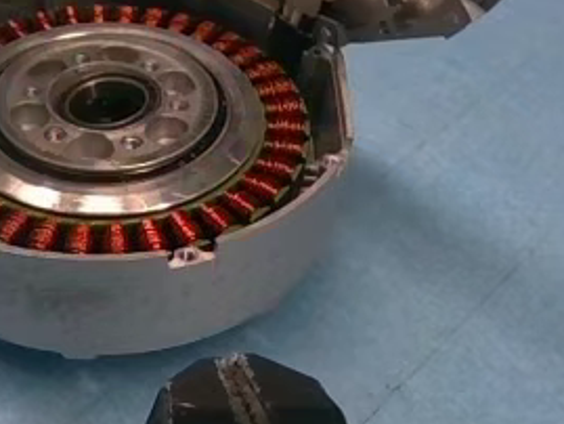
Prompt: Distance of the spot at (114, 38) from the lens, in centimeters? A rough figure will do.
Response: Approx. 18 centimeters

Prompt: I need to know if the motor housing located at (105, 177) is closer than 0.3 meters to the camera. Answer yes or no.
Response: Yes

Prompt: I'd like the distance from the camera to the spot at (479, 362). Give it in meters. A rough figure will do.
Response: Approx. 0.17 meters

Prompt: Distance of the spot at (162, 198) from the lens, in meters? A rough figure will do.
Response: Approx. 0.15 meters

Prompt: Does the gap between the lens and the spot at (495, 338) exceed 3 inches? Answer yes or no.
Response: Yes

